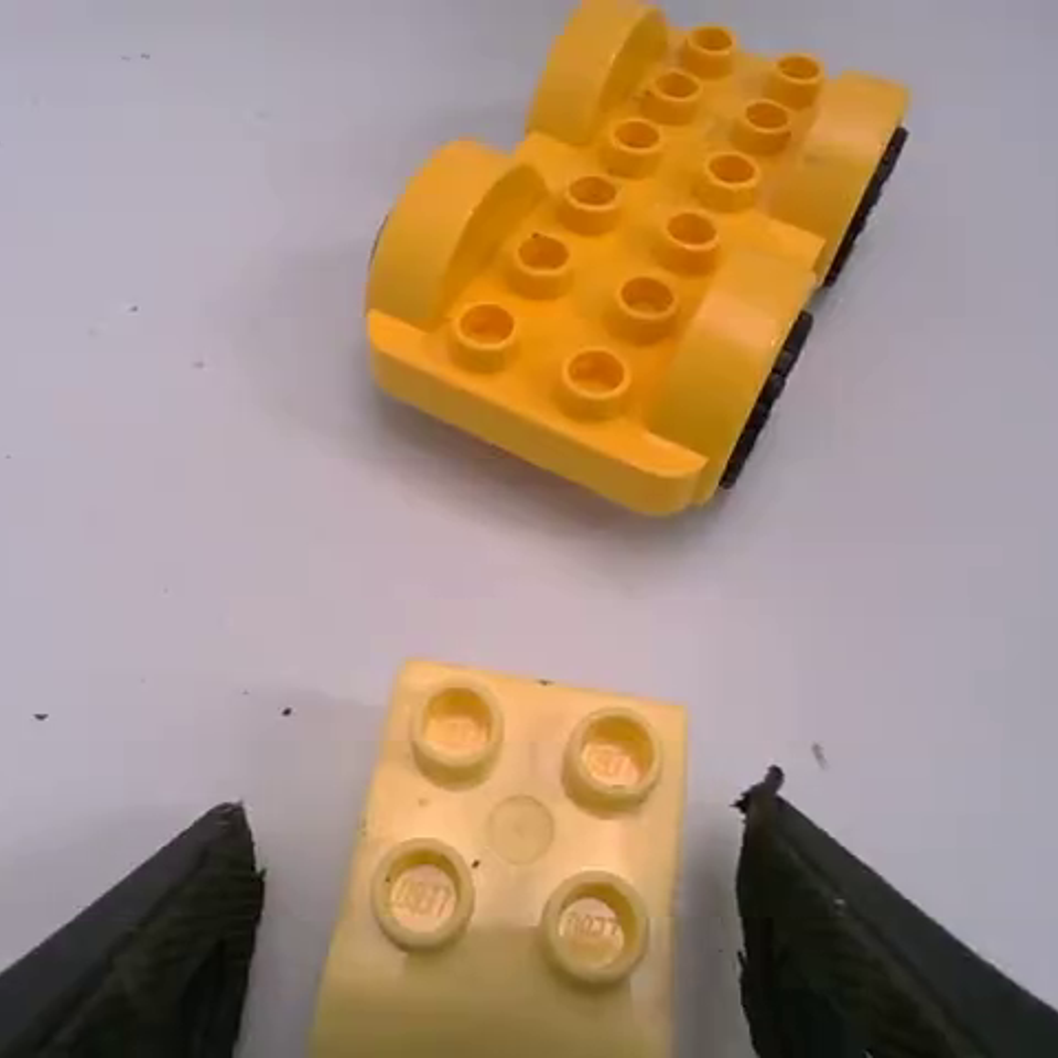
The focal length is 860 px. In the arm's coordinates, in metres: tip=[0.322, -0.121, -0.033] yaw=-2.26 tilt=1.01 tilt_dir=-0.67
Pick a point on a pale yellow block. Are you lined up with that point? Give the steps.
Pale yellow block: at (523, 827)
Going straight down, the gripper lands at: (499, 849)
Offset right in the picture ≈ 0.003 m
Offset up in the picture ≈ 0.000 m
Picture right, in the arm's axes = (cos(yaw), sin(yaw)) = (cos(-2.26), sin(-2.26)) = (-0.636, -0.772)
Picture up, in the arm's axes = (-sin(yaw), cos(yaw)) = (0.772, -0.636)
Move = offset right · picture right + offset up · picture up = 0.003 · (-0.636, -0.772) + 0.000 · (0.772, -0.636) = (-0.002, -0.002) m
Goal = tip + move = (0.322, -0.121) + (-0.002, -0.002) = (0.320, -0.123) m
Length of the move = √((-0.002)² + (-0.002)²) = 0.003 m
Lined up (within 0.02 m)? 0.003 < 0.02, so yes
